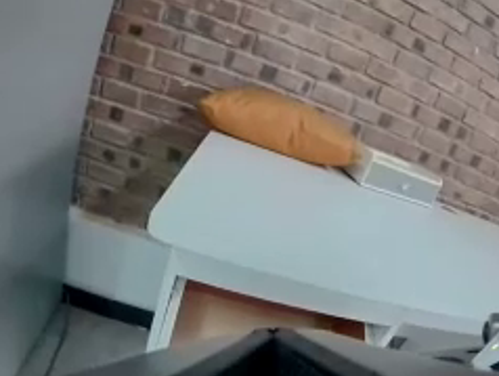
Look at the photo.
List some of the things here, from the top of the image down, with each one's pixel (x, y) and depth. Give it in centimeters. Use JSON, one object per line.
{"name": "orange pillow", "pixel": [271, 120], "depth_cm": 69.0}
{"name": "small white box", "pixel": [380, 171], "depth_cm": 74.9}

